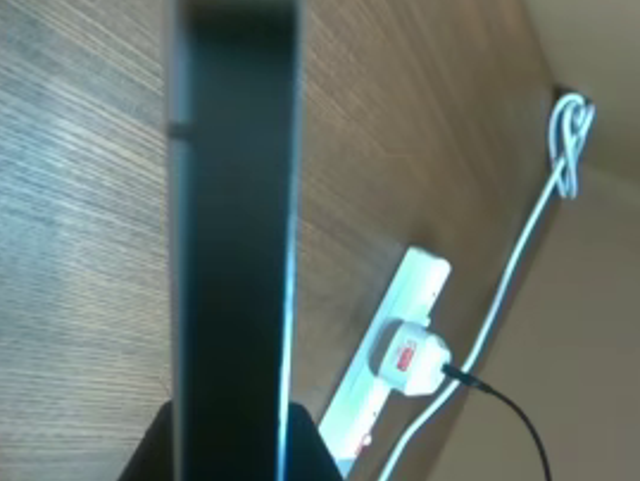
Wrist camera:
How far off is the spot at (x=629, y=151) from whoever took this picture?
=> 88.8 centimeters
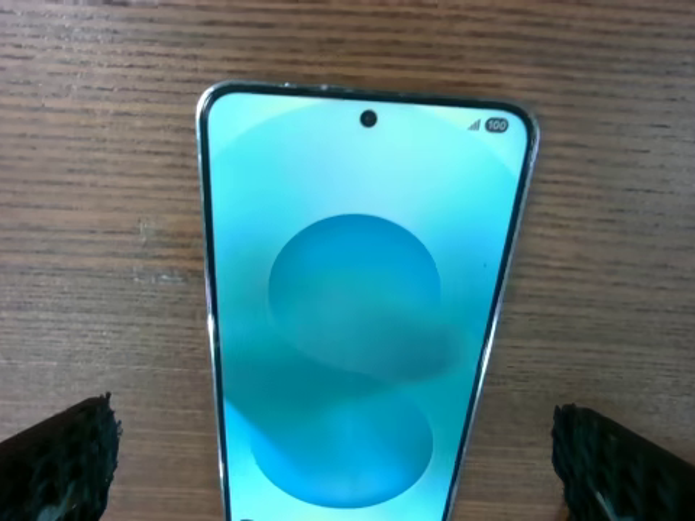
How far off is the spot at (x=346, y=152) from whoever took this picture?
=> 10.1 centimeters
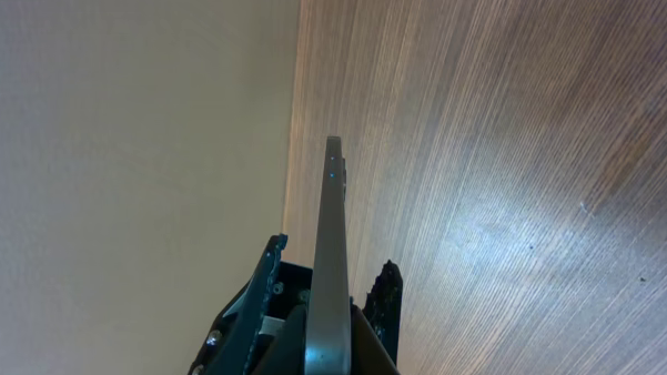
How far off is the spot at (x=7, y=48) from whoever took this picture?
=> 29.2 centimeters
